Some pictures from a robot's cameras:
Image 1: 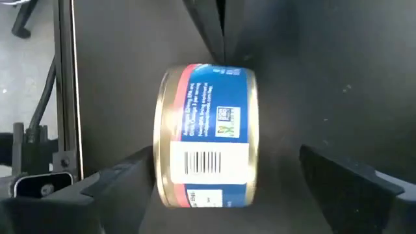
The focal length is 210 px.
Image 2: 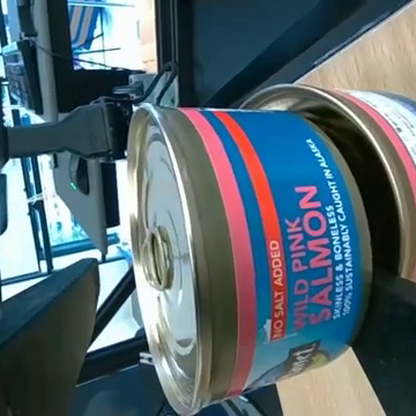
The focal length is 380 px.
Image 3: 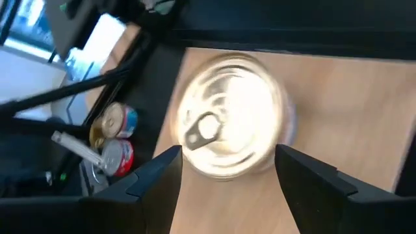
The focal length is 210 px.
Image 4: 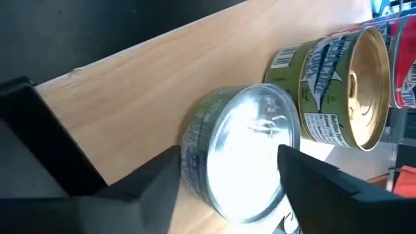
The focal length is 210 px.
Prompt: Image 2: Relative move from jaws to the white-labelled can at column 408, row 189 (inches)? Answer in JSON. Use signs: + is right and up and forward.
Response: {"right_in": 1.8, "up_in": 1.1, "forward_in": -0.3}

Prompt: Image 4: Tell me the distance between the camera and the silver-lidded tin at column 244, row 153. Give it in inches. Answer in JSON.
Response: {"value_in": 4.7}

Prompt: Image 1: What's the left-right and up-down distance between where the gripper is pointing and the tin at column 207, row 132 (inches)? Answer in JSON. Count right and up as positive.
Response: {"right_in": -0.5, "up_in": 0.8}

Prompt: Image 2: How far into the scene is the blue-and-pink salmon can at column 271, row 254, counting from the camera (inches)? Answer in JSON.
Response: {"value_in": 3.1}

